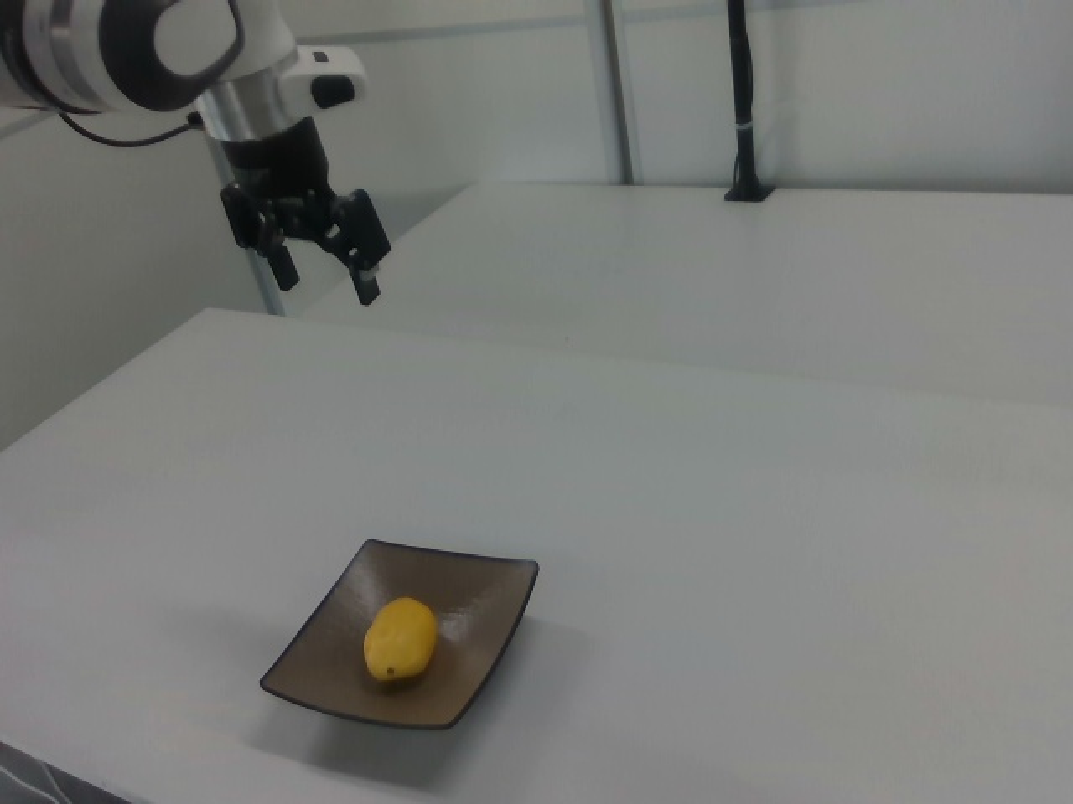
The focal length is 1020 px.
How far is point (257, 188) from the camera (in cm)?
81.0
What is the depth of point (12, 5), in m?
0.673
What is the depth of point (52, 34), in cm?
65.6
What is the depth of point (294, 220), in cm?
84.2
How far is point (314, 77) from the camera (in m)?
0.770
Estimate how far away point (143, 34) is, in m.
0.643
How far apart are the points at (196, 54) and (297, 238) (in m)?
0.216
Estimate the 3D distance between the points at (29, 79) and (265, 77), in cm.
15.8
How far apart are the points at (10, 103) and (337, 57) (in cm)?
23.6
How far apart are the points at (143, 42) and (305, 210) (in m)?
0.215
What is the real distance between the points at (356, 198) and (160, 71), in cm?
19.8
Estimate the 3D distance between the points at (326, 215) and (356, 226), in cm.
3.1
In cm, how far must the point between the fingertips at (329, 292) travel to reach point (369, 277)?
6.2
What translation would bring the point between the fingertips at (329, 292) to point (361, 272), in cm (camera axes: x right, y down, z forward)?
3.7, -1.2, -5.0
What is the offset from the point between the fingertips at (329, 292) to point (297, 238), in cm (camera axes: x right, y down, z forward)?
-1.8, -4.1, -4.5
